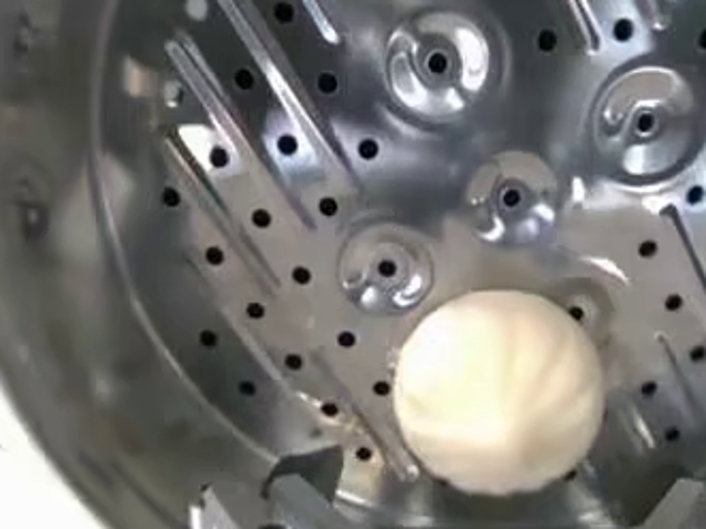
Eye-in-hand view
Query: How far back from the lens is the surface at (636, 3)? (in millimeters)
Result: 218 millimeters
Query: Along the camera's depth axis, how much farther is the surface at (274, 370) than the surface at (60, 421)? (in millimeters)
Result: 64 millimeters
Query: Next, the distance between the surface at (233, 286) and the surface at (52, 348). (in millimeters)
Result: 68 millimeters
Query: Between the surface at (52, 348) and the surface at (216, 335), which is nearer the lens?
Result: the surface at (52, 348)
Query: Depth of the surface at (233, 286) from the viewer? (in millimeters)
Result: 267 millimeters
